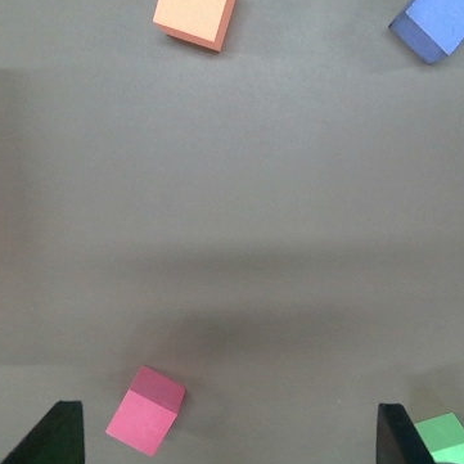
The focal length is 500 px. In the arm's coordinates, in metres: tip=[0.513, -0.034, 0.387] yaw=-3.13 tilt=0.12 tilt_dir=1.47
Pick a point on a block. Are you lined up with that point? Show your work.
Block: at (441, 16)
Spot straight below the gripper: (259, 210)
Error right in the image ≈ 0.174 m
Error up in the image ≈ 0.190 m
Image right, in the arm's axes = (cos(yaw), sin(yaw)) = (cos(-3.13), sin(-3.13)) = (-1.000, -0.012)
Image up, in the arm's axes = (-sin(yaw), cos(yaw)) = (0.012, -1.000)
Move = error right × image right + error up × image up = 0.174 × (-1.000, -0.012) + 0.190 × (0.012, -1.000) = (-0.172, -0.192) m
New position = tip + move = (0.513, -0.034) + (-0.172, -0.192) = (0.341, -0.226) m
Distance to move = √((-0.172)² + (-0.192)²) = 0.258 m
Lined up (within 0.02 m)? 0.258 ≥ 0.02, so no
